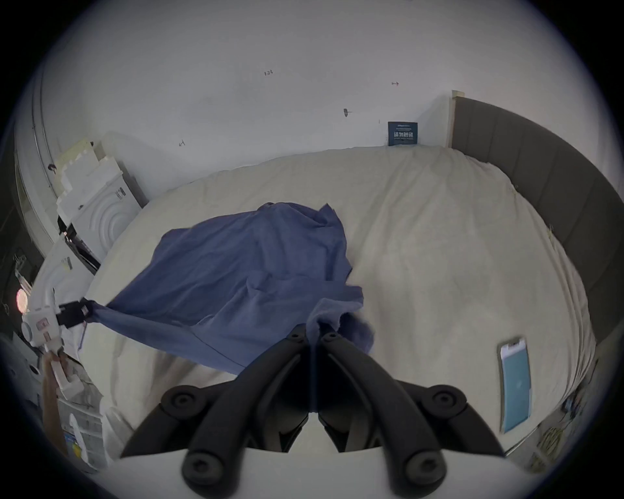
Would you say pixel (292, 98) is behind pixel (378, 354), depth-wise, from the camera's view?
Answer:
Yes
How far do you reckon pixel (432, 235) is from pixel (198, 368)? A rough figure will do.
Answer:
~0.52 m
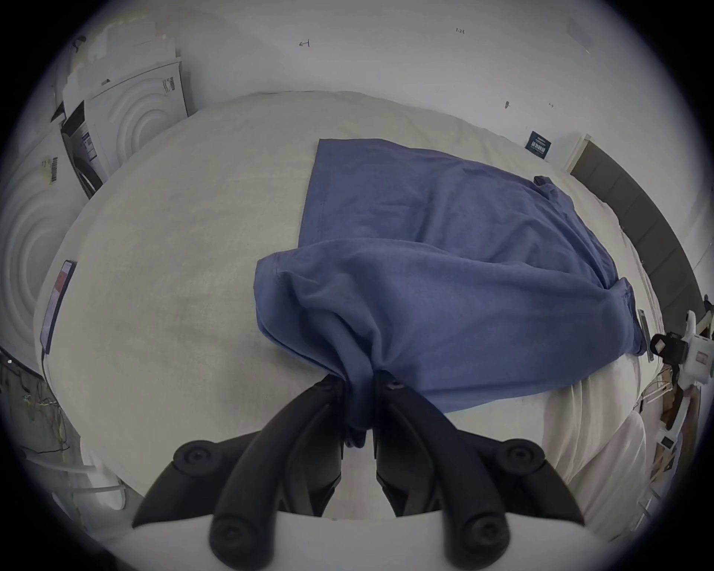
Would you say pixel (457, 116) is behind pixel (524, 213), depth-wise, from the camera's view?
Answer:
Yes
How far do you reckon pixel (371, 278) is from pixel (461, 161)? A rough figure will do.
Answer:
~0.30 m
